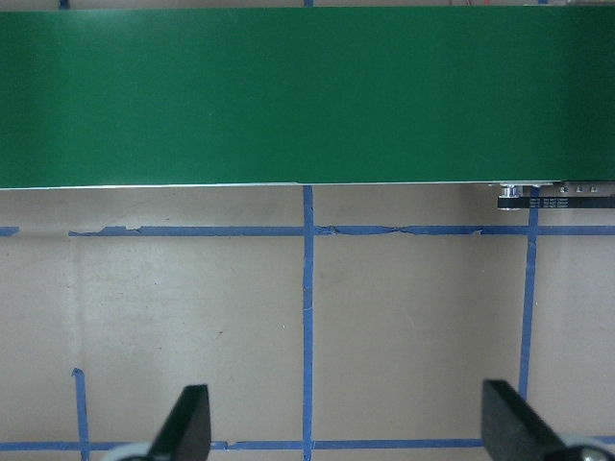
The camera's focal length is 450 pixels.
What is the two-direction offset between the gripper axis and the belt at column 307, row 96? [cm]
The gripper should go 1.4 cm to the left and 14.7 cm up.

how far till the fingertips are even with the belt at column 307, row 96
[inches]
Estimated 9.5 in.

